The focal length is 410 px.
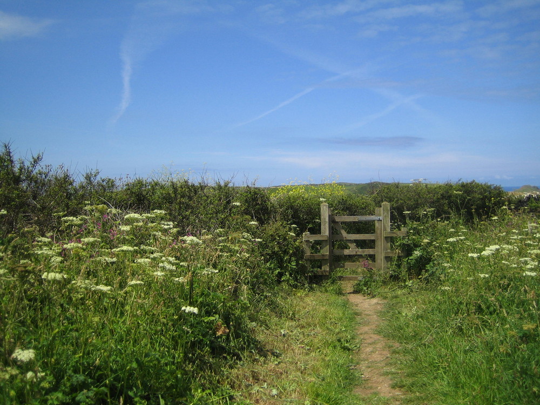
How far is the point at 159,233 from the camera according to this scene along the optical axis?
18.9ft

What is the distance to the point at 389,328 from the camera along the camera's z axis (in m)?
6.53

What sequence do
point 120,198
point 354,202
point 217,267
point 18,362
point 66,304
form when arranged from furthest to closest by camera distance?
point 354,202 → point 120,198 → point 217,267 → point 66,304 → point 18,362

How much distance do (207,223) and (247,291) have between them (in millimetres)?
3145

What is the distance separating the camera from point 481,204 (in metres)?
13.9

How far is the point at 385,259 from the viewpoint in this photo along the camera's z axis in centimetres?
993

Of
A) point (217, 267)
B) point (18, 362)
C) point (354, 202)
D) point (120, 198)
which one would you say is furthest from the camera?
point (354, 202)

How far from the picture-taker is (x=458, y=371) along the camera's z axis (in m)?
4.27

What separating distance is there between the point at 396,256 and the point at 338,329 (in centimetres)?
355

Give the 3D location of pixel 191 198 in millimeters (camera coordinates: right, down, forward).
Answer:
(-1945, -101, 10172)

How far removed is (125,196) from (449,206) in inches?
393

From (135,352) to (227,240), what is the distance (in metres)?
4.16

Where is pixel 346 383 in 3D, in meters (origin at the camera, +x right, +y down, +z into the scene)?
(0.91, 2.15, 4.85)

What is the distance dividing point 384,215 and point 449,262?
2.57m

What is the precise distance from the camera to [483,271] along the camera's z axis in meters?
5.83

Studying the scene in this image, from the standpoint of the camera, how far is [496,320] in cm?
486

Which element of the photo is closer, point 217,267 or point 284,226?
point 217,267

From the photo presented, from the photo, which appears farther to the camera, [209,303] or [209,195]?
[209,195]

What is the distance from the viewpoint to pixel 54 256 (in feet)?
13.5

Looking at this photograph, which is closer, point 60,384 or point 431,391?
point 60,384

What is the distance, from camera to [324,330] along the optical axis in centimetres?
660

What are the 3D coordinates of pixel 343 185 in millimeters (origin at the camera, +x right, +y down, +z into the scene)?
(3062, -707, 16953)

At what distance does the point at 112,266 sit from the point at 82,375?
77.9 inches
